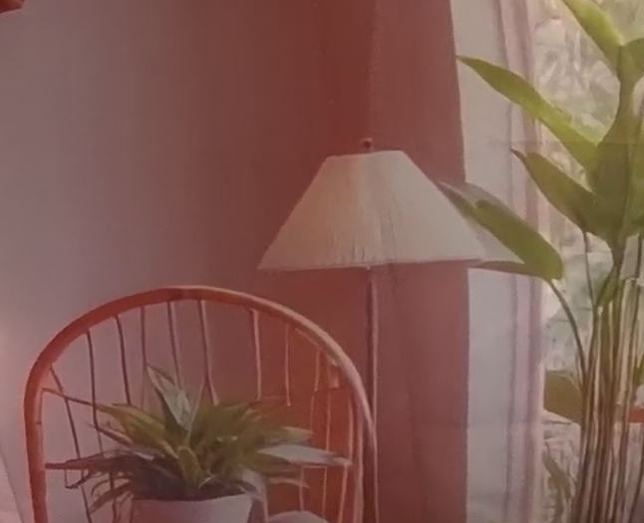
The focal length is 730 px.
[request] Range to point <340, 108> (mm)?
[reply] 793
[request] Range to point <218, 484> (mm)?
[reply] 859
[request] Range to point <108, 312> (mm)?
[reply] 817
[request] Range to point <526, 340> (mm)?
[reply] 849
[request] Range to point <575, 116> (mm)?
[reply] 807
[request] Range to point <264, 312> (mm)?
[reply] 826
